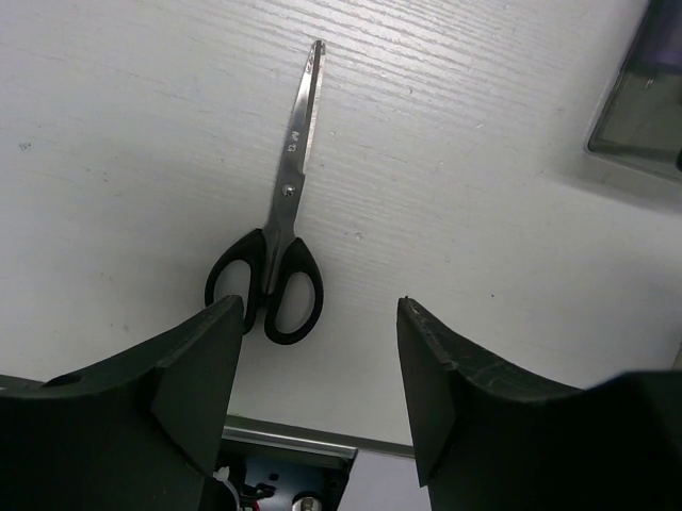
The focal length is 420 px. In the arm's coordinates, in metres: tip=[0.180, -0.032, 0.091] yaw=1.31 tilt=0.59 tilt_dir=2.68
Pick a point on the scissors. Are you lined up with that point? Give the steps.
Scissors: pixel (273, 252)
Spot straight below the gripper: (304, 245)
Gap right in the picture ≈ -0.018 m
Gap up in the picture ≈ -0.004 m
Picture right, in the arm's axes = (cos(yaw), sin(yaw)) = (cos(1.31), sin(1.31)) = (0.258, 0.966)
Picture up, in the arm's axes = (-sin(yaw), cos(yaw)) = (-0.966, 0.258)
Move = gap right × picture right + gap up × picture up = -0.018 × (0.258, 0.966) + (-0.004) × (-0.966, 0.258) = (-0.001, -0.018) m
New position = tip + move = (0.180, -0.032) + (-0.001, -0.018) = (0.179, -0.050) m
Length of the move = √((-0.001)² + (-0.018)²) = 0.018 m
Lined up (within 0.02 m)? 0.018 < 0.02, so yes
